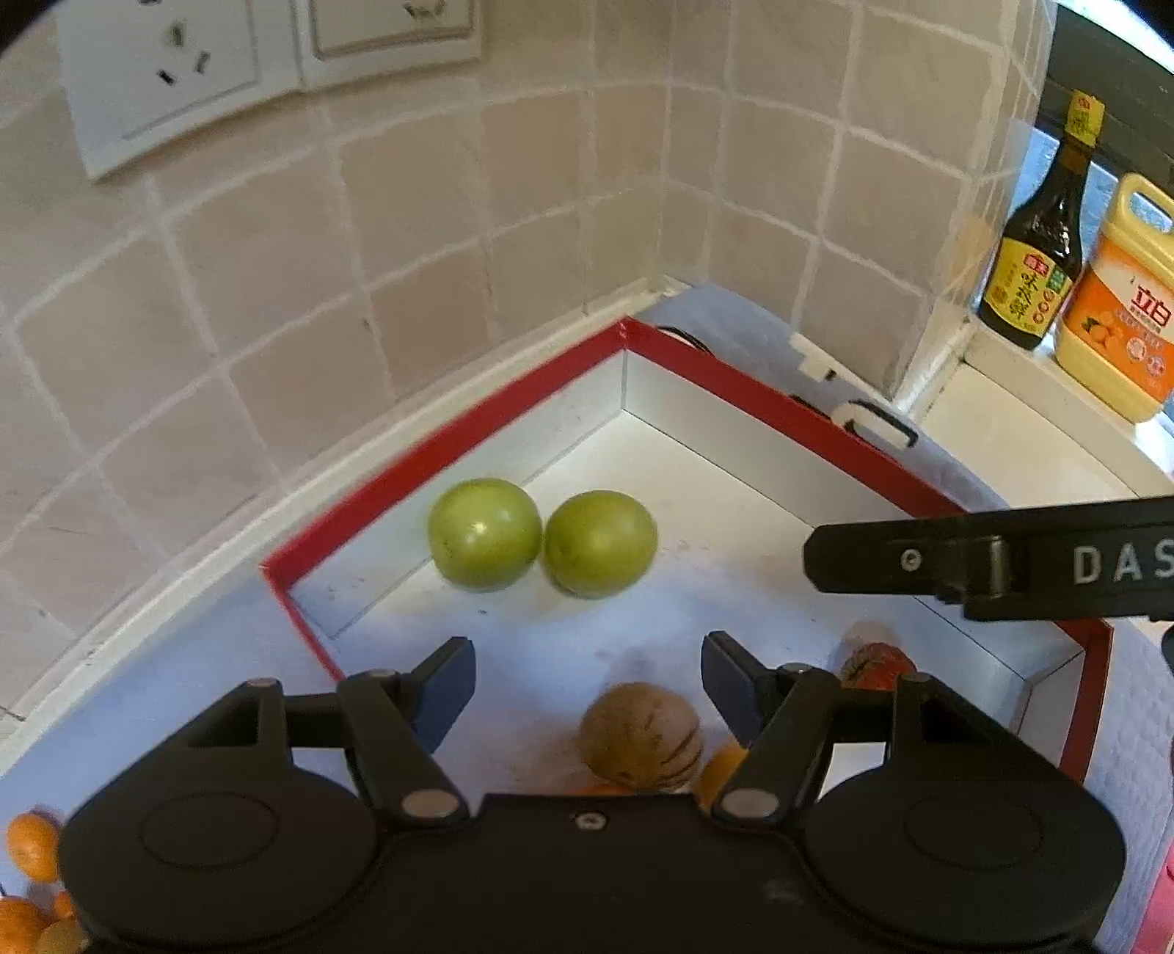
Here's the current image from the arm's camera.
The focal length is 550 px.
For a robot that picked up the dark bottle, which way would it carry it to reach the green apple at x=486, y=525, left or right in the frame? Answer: Left.
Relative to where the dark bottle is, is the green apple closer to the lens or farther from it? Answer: Closer.
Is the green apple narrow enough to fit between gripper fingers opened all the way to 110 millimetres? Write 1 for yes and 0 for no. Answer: 1
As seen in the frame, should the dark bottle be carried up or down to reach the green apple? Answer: Down.
